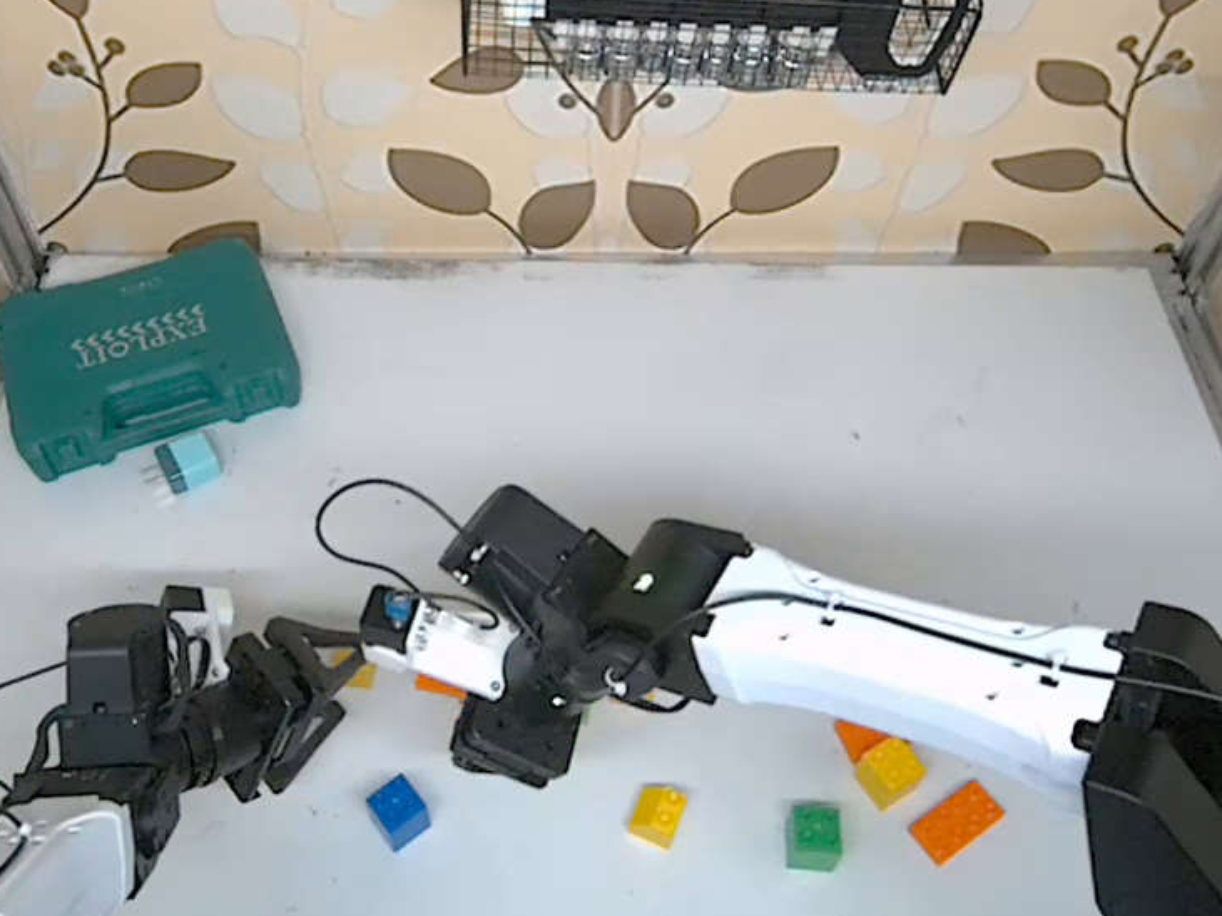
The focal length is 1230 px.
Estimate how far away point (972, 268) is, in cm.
122.6
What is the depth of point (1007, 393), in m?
1.125
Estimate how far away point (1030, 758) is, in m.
0.490
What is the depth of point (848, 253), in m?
1.250
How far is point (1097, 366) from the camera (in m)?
1.154
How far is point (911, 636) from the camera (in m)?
0.532
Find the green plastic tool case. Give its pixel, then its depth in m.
(99, 370), 1.085 m
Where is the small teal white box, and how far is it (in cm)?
(189, 465), 105.0 cm
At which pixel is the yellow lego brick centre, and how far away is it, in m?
(656, 814), 0.859 m
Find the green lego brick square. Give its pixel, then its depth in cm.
(814, 834), 83.9 cm
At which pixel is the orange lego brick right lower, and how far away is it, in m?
(965, 816), 0.873 m
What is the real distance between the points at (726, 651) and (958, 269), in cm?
78.5
